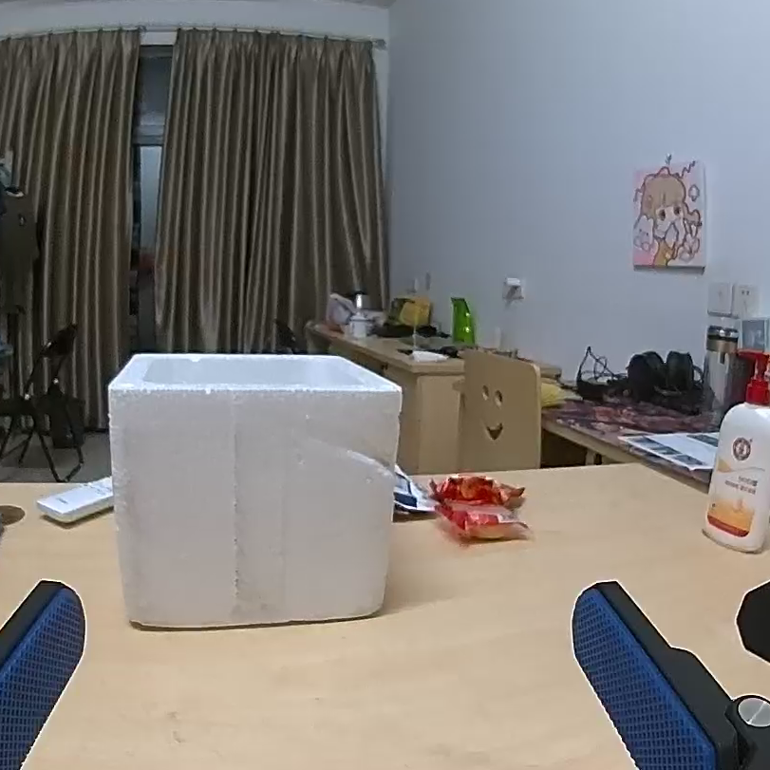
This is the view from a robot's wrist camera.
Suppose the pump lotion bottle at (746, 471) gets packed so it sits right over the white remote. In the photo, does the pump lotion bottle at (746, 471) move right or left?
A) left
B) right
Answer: A)
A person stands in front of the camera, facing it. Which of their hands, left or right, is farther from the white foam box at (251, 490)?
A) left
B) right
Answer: A)
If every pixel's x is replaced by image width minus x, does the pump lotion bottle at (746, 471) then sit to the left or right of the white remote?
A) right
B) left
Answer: B)
